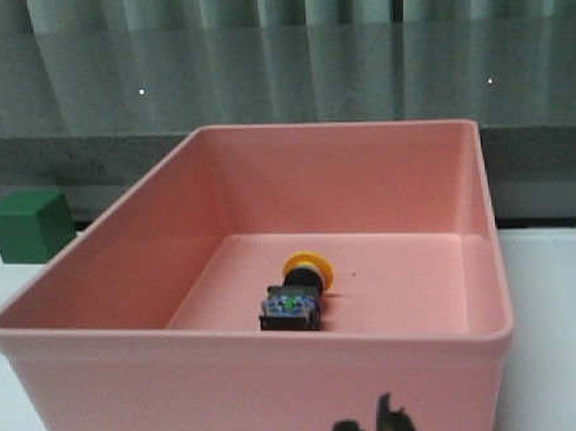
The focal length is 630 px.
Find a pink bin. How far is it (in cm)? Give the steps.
Position in the image: (152, 376)
Endpoints: (15, 295), (511, 307)
Size in the image = sqrt((511 - 15)**2 + (307 - 295)**2) = 496 px
Real size ~ 23.8 cm
Distance from the camera = focal length * real size / size in the image = 630 * 23.8 / 496 = 30.2 cm
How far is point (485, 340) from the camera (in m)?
0.26
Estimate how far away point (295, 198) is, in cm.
57.0
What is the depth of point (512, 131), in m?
0.54
